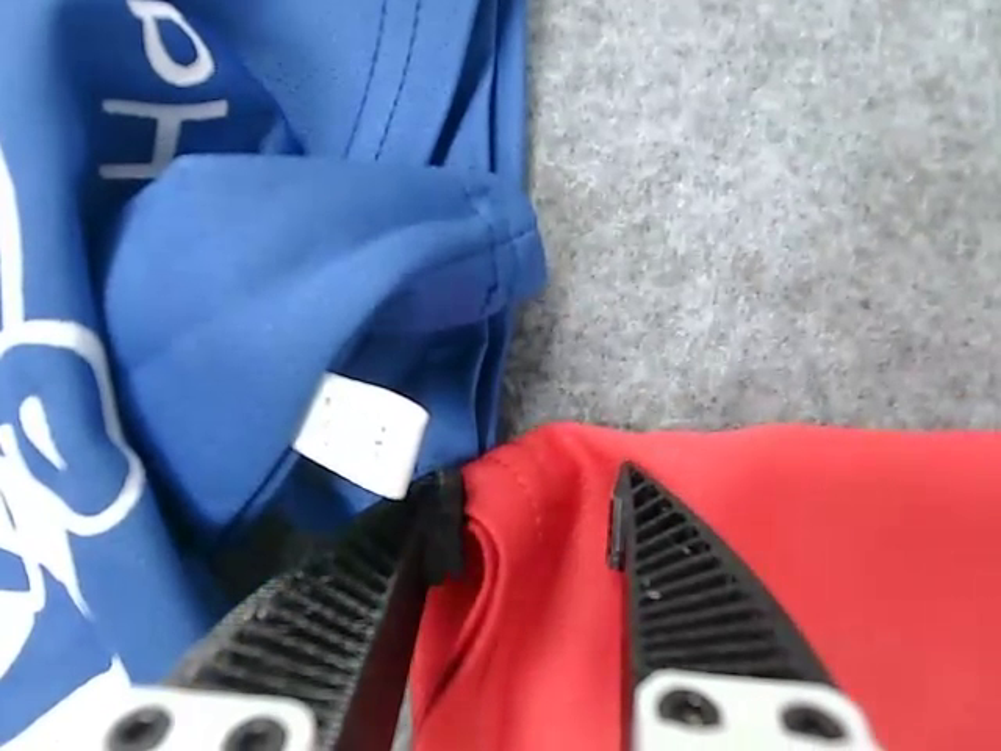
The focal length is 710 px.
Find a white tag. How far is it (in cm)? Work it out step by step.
Pixel: (362, 437)
Opposite edges: (308, 409), (417, 457)
Apparent size = sqrt((417 - 308)**2 + (457 - 409)**2) = 119 px
Real size ~ 1.6 cm
Distance = focal length * real size / apparent size = 710 * 1.6 / 119 = 9.5 cm
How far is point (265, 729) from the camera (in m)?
0.072
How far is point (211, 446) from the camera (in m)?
0.097
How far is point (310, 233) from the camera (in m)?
0.091
